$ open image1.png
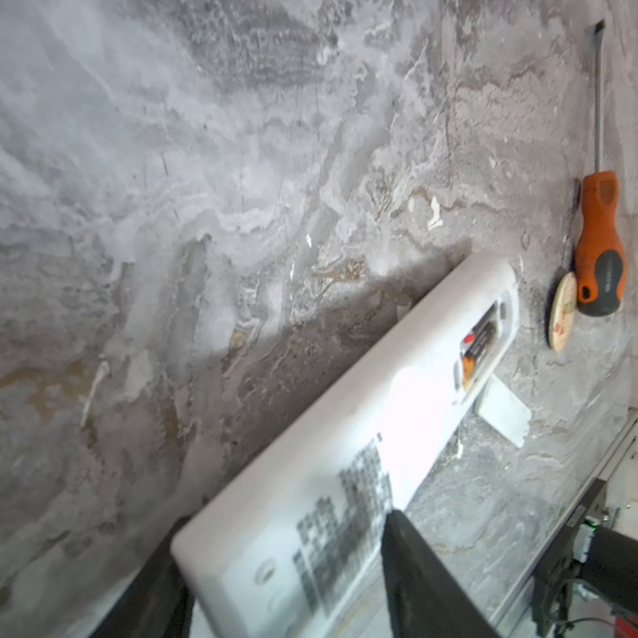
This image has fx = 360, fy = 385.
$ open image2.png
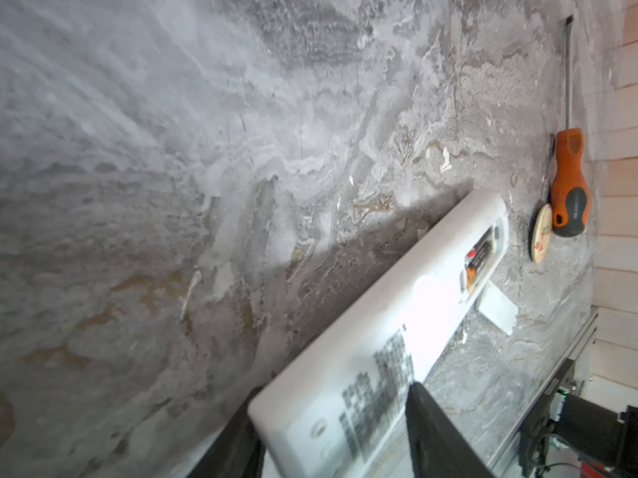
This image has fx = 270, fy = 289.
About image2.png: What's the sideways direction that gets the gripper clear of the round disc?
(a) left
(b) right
(a) left
